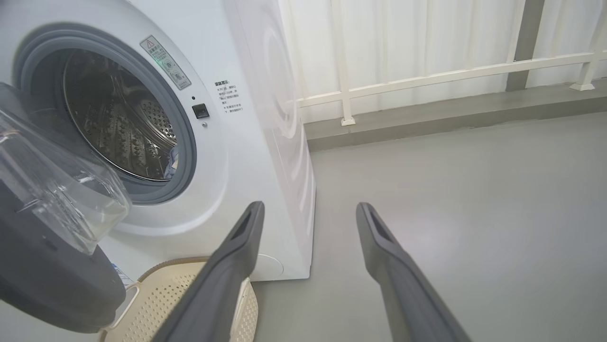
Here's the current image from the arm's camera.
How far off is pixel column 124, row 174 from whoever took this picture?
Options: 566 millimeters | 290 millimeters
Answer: 566 millimeters
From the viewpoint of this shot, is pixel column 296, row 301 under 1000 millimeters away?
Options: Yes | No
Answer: Yes
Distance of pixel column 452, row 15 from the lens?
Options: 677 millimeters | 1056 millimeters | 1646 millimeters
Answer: 1056 millimeters
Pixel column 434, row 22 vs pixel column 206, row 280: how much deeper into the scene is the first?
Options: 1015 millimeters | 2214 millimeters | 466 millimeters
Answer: 1015 millimeters
